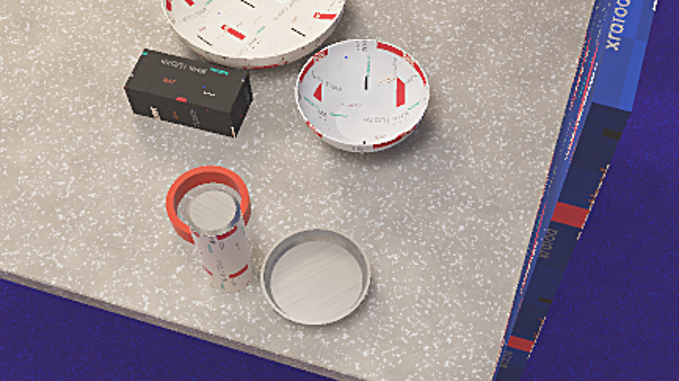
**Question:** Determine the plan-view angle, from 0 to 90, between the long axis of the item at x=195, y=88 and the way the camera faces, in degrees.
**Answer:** 70

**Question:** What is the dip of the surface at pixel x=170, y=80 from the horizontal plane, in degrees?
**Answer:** 0

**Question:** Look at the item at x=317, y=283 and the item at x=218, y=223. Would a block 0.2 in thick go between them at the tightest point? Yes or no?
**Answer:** Yes.

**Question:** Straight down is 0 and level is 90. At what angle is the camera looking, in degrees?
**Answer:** 32

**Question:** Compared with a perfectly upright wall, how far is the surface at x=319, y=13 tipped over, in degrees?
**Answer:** 64

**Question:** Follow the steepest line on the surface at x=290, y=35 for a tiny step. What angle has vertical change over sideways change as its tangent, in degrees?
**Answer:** 0

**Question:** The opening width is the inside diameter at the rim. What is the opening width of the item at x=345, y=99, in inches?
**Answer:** 5.9

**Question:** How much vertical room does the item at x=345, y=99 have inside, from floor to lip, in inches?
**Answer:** 2.2

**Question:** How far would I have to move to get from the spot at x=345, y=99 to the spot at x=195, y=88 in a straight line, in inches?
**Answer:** 7.1

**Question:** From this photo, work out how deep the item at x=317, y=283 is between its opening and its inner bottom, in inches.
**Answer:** 0.7

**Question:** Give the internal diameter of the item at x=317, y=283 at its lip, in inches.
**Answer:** 4.4

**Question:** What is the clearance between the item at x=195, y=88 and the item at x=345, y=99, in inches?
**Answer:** 2.5

